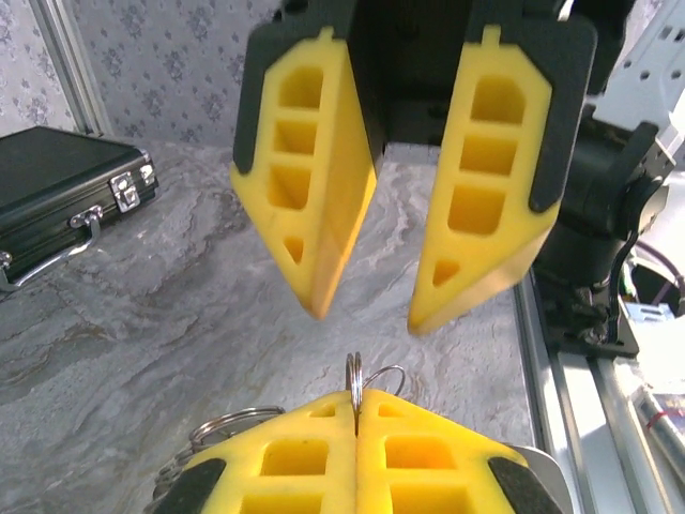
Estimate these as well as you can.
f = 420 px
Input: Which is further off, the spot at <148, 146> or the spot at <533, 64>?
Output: That would be the spot at <148, 146>.
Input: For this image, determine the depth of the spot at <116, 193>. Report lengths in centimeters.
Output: Maybe 45.3 cm.
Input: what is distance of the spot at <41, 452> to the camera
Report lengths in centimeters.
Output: Its depth is about 26.5 cm.
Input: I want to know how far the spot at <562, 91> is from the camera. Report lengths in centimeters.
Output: 8.4 cm, roughly.
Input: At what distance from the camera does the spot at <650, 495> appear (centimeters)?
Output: It's about 24.8 cm away.
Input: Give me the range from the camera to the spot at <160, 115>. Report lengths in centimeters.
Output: It's 75.8 cm away.
